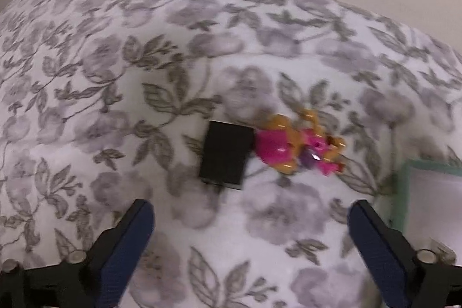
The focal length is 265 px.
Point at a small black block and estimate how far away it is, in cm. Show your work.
Position in the image: (226, 154)
Edge pixels: (220, 186), (232, 123)
Size in the image = sqrt((232 - 220)**2 + (186 - 123)**2) = 64 px
Actual size ~ 5.5 cm
Distance from the camera = focal length * actual size / size in the image = 265 * 5.5 / 64 = 22.8 cm
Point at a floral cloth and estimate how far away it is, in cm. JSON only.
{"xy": [87, 76], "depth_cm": 29.4}
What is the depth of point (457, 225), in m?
0.206
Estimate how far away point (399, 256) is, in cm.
7.1
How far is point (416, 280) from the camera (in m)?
0.061
